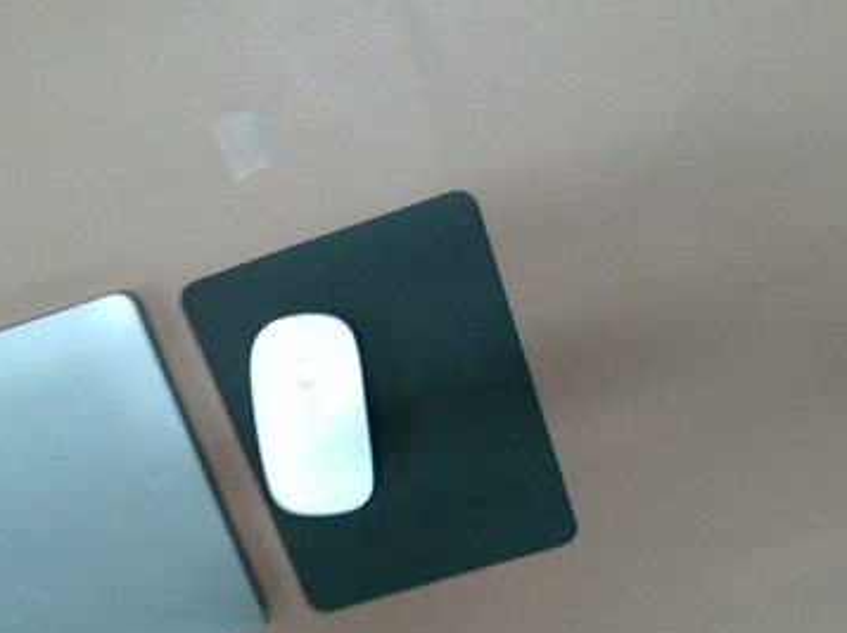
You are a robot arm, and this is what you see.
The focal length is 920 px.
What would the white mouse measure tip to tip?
~10.9 cm
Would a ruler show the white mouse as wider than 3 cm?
yep
